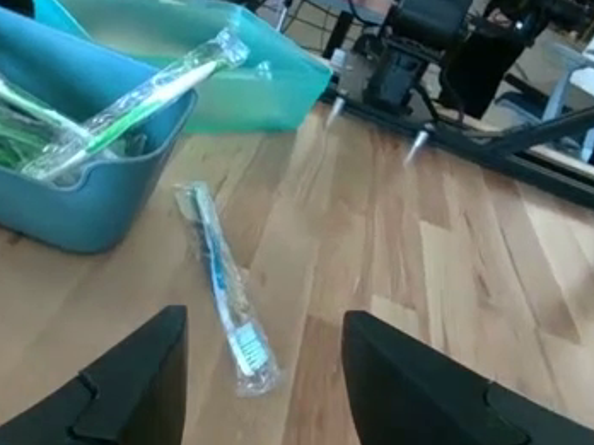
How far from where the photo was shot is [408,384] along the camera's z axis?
7.9 cm

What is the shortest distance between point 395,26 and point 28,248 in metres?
0.516

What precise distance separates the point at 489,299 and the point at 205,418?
0.282m

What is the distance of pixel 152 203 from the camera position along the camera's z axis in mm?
393

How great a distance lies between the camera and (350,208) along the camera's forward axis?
50.0 centimetres

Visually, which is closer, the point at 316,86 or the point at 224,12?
the point at 316,86

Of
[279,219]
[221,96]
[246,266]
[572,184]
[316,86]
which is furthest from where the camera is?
[572,184]

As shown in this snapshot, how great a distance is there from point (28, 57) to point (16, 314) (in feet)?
0.692

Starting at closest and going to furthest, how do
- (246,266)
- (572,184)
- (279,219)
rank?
(246,266) → (279,219) → (572,184)

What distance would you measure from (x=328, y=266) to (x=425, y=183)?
0.771ft

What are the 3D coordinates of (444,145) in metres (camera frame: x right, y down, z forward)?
(0.177, -0.093, 0.712)

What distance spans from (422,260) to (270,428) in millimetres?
242

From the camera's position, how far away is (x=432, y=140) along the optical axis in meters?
0.709

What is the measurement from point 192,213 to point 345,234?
132 millimetres

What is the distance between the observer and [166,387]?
0.078m

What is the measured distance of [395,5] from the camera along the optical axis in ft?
2.185

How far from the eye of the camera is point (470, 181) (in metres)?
0.660

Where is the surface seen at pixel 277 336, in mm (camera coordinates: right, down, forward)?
(-13, 69, 333)

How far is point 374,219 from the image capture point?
1.644 ft

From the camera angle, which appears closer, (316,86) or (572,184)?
(316,86)

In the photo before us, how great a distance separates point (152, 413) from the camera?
7.0 cm

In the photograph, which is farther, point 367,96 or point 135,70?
point 367,96

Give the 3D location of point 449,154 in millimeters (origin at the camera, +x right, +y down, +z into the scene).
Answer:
(182, -82, 709)
